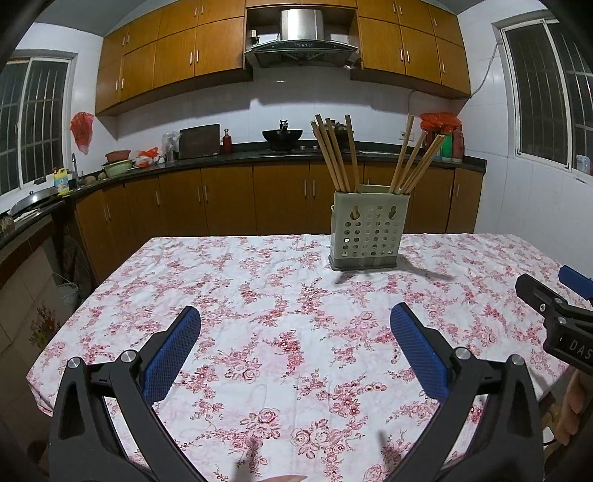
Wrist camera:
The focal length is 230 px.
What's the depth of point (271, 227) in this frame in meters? ~1.64 metres
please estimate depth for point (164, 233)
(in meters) ~1.64 metres
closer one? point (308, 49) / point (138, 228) Point (308, 49)
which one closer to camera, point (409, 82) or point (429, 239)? Point (429, 239)
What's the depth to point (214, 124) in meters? ~1.83 metres
